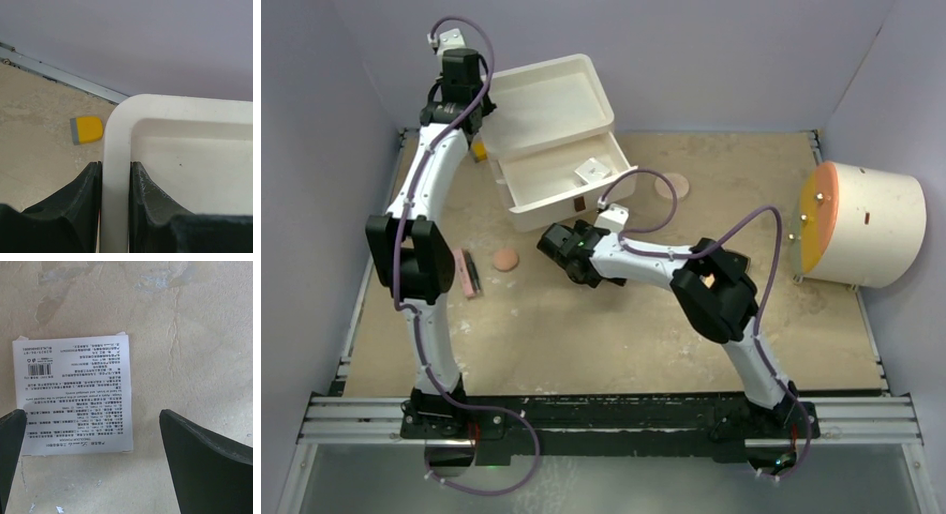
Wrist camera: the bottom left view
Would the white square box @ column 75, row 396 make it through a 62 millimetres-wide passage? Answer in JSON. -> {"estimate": false}
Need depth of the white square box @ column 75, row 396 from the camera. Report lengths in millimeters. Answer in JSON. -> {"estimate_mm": 168}
